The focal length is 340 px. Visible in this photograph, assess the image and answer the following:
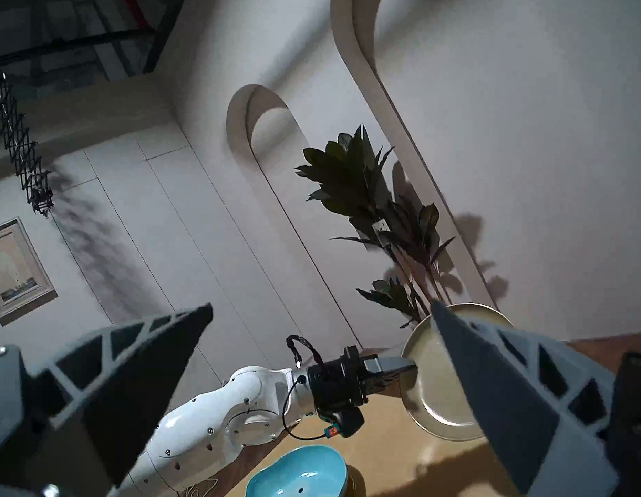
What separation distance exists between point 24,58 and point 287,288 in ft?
7.983

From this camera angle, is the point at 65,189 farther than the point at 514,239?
Yes

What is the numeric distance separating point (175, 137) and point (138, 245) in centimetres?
98.6

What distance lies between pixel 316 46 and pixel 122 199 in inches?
69.75

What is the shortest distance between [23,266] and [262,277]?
5.717 ft

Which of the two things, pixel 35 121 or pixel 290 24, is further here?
pixel 35 121

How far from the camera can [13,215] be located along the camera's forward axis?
74.82 inches

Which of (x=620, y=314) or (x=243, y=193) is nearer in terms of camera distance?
(x=620, y=314)

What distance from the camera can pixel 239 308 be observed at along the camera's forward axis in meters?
2.738

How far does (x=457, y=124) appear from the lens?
1515 mm

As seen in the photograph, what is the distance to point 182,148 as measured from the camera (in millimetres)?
2723

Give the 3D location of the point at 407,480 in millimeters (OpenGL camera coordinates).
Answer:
(162, -435, -599)

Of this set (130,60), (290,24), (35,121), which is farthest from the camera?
(130,60)

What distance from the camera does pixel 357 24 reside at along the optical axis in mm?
1584

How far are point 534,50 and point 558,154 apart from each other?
1.440 feet

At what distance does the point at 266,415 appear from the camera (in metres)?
0.476

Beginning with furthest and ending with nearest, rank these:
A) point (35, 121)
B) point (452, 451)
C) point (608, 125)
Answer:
point (35, 121), point (608, 125), point (452, 451)

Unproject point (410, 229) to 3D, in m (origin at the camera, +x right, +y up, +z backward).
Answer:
(0.445, 0.089, -1.652)

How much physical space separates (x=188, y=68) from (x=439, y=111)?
1.930 metres

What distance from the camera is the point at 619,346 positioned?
136.2 cm

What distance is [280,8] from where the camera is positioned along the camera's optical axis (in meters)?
1.606

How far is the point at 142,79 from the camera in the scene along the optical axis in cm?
261.0

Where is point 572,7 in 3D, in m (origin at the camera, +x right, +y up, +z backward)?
(0.832, 0.774, -0.865)
